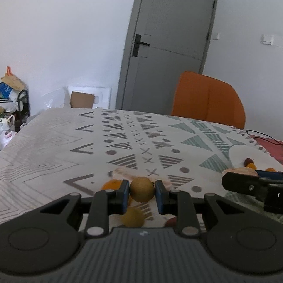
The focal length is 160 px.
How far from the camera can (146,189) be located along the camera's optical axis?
132 mm

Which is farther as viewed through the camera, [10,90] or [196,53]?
[196,53]

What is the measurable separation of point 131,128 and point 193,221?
32.8 cm

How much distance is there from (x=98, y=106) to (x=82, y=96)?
195 mm

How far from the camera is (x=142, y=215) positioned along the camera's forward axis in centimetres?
16.4

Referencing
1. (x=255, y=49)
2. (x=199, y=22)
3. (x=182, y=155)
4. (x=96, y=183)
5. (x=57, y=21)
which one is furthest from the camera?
(x=199, y=22)

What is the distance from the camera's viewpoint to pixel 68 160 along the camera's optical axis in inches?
9.52

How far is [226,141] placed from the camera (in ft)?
1.363

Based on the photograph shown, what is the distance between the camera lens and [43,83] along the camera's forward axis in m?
1.364

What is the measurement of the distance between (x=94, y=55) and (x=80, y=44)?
18.0 centimetres

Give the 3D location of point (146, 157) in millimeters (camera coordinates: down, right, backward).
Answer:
(28, 9, -284)

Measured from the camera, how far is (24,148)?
0.240 meters

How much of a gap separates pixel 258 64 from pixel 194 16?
90.9 centimetres

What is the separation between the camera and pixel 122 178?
0.714ft

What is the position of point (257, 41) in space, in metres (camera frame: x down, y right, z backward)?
(-0.768, 0.873, -0.808)

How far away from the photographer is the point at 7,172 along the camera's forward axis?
0.182 metres

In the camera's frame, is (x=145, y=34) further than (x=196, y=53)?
No
